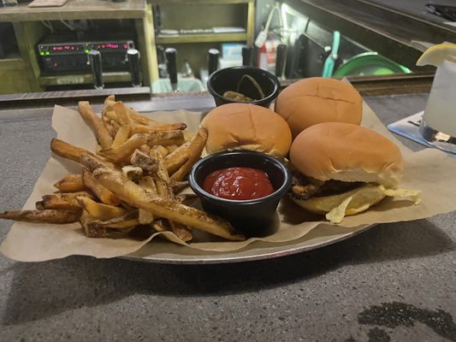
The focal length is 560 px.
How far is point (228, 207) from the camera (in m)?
0.392
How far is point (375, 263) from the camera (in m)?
0.408
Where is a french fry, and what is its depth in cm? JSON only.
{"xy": [163, 204], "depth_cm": 37.1}
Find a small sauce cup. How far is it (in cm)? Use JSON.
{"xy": [243, 209], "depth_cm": 39.0}
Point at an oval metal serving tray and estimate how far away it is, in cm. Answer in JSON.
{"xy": [247, 251], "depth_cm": 38.3}
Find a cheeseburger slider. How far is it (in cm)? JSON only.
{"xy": [345, 170], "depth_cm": 41.9}
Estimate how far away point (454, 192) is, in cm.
43.4
